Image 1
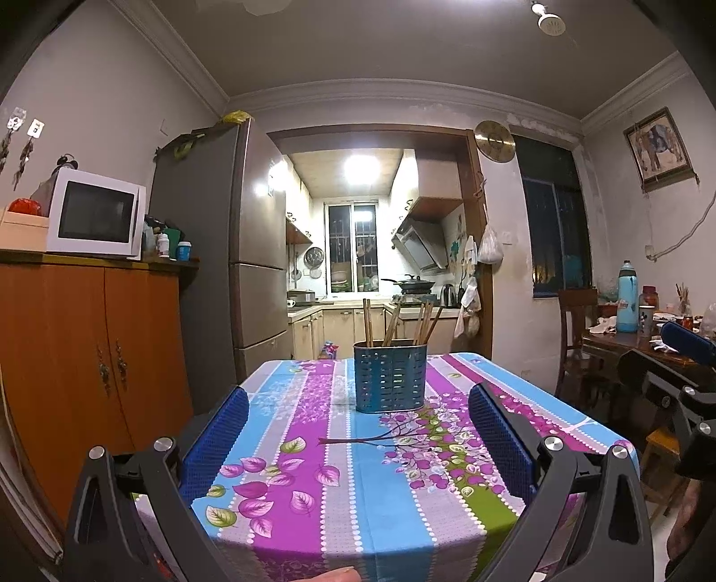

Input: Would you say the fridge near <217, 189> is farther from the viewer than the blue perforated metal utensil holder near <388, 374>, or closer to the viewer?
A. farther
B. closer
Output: A.
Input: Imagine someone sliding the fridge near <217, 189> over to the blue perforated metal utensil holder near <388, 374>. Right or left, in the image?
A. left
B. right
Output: B.
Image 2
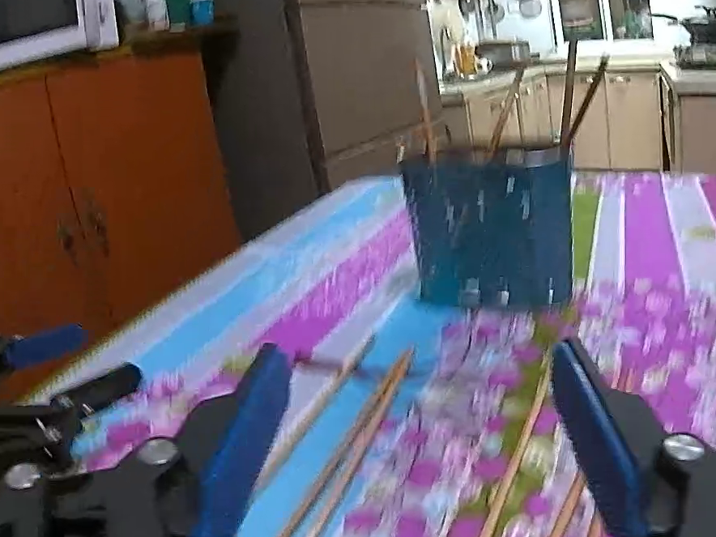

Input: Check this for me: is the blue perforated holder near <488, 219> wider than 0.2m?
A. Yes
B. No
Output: B.
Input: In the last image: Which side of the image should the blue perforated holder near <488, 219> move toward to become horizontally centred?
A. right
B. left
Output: B.
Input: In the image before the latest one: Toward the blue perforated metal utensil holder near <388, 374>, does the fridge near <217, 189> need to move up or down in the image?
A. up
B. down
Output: B.
